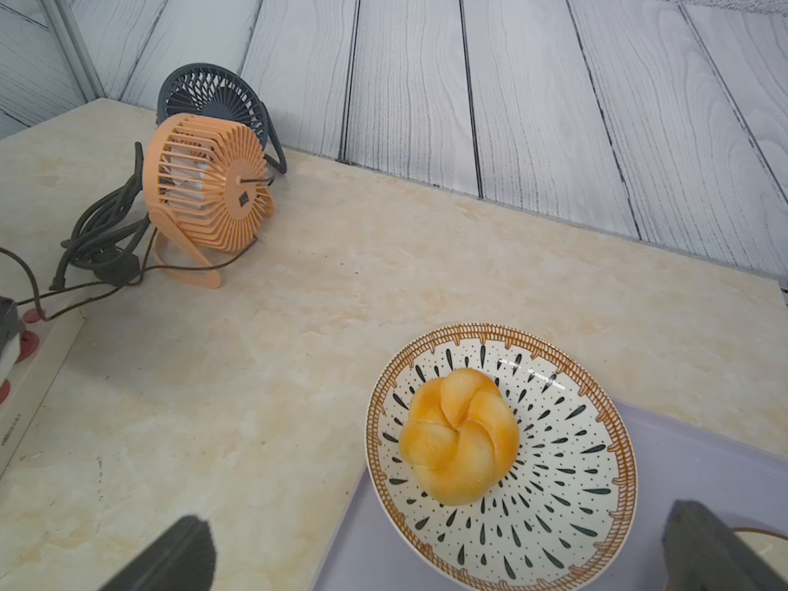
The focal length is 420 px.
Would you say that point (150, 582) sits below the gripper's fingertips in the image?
yes
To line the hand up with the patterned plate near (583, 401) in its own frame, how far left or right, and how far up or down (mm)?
133 right, 145 down
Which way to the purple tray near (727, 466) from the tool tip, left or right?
right
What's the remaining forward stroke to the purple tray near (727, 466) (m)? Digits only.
0.185
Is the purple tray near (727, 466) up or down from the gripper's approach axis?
down
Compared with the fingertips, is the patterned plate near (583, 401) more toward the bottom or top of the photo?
top
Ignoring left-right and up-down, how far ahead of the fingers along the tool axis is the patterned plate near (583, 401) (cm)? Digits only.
20.4
